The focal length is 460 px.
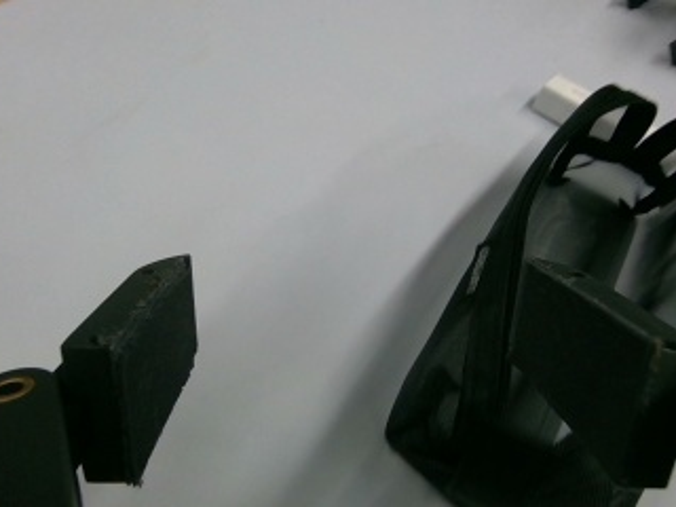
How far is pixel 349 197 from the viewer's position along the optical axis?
255 mm

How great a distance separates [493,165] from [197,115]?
18.3 centimetres

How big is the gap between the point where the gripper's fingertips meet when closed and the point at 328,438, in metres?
0.10

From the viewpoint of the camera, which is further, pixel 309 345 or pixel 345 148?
pixel 345 148

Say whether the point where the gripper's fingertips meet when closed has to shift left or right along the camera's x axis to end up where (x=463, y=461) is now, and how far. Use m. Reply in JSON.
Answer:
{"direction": "right", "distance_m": 0.034}

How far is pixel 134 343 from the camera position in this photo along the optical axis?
2.69 inches

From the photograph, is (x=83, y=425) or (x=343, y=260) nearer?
(x=83, y=425)

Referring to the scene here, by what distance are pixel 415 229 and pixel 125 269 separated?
0.488 ft

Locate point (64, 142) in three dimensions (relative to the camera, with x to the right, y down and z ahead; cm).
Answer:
(-15.8, -6.4, 25.4)

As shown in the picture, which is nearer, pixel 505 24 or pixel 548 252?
pixel 548 252

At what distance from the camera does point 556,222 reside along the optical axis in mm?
257

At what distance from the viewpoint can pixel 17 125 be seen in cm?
25.7

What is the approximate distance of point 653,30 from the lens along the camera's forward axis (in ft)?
1.29

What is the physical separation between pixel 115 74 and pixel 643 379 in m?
0.32

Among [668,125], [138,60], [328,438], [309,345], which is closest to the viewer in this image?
[328,438]

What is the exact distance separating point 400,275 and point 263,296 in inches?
2.71

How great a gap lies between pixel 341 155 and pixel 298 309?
10.5 cm

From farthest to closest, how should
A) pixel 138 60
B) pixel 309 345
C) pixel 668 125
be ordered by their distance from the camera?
pixel 138 60 → pixel 668 125 → pixel 309 345

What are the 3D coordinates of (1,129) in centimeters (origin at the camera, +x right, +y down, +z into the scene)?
(-19.6, -7.2, 25.3)

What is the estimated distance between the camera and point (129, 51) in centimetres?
30.5

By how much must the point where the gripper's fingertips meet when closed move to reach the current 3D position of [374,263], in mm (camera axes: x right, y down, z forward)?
(14, -2, 120)

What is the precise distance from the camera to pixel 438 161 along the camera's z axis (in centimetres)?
27.8

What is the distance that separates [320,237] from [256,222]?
0.03 meters

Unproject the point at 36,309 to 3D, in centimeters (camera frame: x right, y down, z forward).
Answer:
(-13.6, 2.5, 19.8)

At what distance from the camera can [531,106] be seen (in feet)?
1.04

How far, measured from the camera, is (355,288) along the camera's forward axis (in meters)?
0.22

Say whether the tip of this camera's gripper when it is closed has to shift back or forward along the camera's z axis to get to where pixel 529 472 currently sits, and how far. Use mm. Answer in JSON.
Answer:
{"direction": "forward", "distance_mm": 22}
